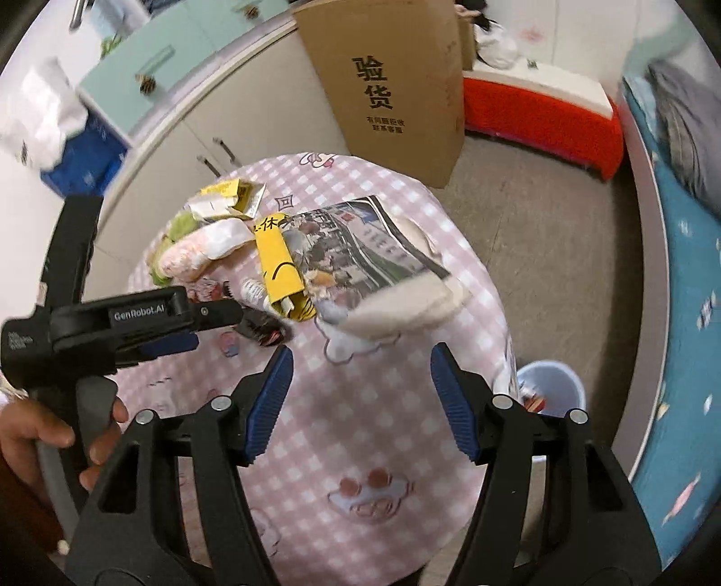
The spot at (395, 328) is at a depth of 19.2 cm.
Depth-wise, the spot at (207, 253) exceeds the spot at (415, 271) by 5.9 cm.
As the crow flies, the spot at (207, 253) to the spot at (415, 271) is 21.8 cm.
